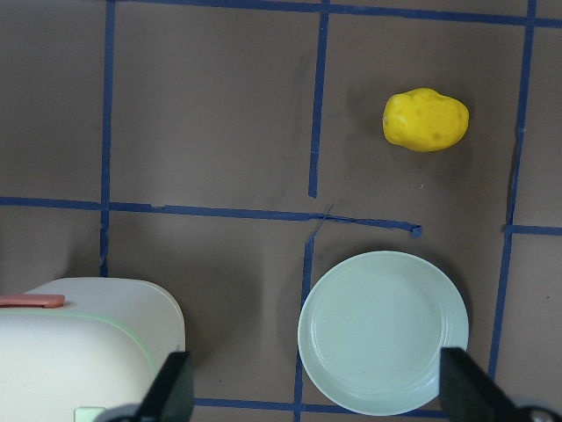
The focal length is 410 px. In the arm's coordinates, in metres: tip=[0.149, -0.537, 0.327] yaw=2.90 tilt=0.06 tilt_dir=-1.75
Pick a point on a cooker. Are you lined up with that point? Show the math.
Cooker: at (89, 352)
Going straight down, the gripper lands at: (295, 250)
Error right in the image ≈ -0.162 m
Error up in the image ≈ -0.052 m
Image right, in the arm's axes = (cos(yaw), sin(yaw)) = (cos(2.90), sin(2.90)) = (-0.971, 0.239)
Image up, in the arm's axes = (-sin(yaw), cos(yaw)) = (-0.239, -0.971)
Move = error right · image right + error up · image up = -0.162 · (-0.971, 0.239) + (-0.052) · (-0.239, -0.971) = (0.170, 0.012) m
New position = tip + move = (0.149, -0.537) + (0.170, 0.012) = (0.319, -0.525) m
Distance to move = √(0.170² + 0.012²) = 0.170 m
Lined up (within 0.02 m)? 0.170 ≥ 0.02, so no
